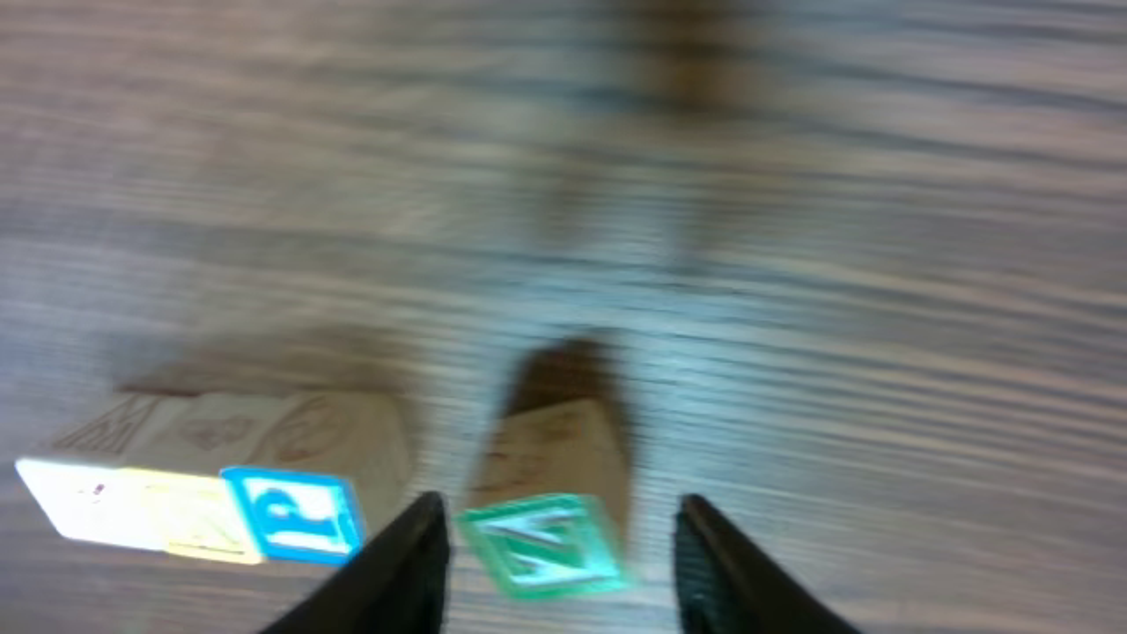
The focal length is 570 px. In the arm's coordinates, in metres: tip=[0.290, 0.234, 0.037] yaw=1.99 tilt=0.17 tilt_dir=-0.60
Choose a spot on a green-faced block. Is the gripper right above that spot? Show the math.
Green-faced block: at (541, 538)
Spot straight below the gripper: (586, 374)
Error right in the image: about -0.005 m
Error up in the image: about -0.015 m
Image right, in the arm's axes = (cos(yaw), sin(yaw)) = (cos(1.99), sin(1.99)) = (-0.407, 0.913)
Image up, in the arm's axes = (-sin(yaw), cos(yaw)) = (-0.913, -0.407)
Move = error right * image right + error up * image up = -0.005 * (-0.407, 0.913) + (-0.015) * (-0.913, -0.407) = (0.016, 0.002) m
Target = tip + move = (0.290, 0.234) + (0.016, 0.002) = (0.306, 0.236) m
Length of the move = sqrt(0.016^2 + 0.002^2) = 0.016 m
Lined up (within 0.02 m)? 0.016 < 0.02, so yes
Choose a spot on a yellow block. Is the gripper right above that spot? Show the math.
Yellow block: at (189, 502)
Spot straight below the gripper: (586, 374)
Error right in the image: about -0.088 m
Error up in the image: about -0.026 m
Image right, in the arm's axes = (cos(yaw), sin(yaw)) = (cos(1.99), sin(1.99)) = (-0.407, 0.913)
Image up, in the arm's axes = (-sin(yaw), cos(yaw)) = (-0.913, -0.407)
Move = error right * image right + error up * image up = -0.088 * (-0.407, 0.913) + (-0.026) * (-0.913, -0.407) = (0.060, -0.070) m
Target = tip + move = (0.290, 0.234) + (0.060, -0.070) = (0.350, 0.164) m
Length of the move = sqrt(0.060^2 + (-0.070)^2) = 0.092 m
Lined up (within 0.02 m)? 0.092 >= 0.02, so no
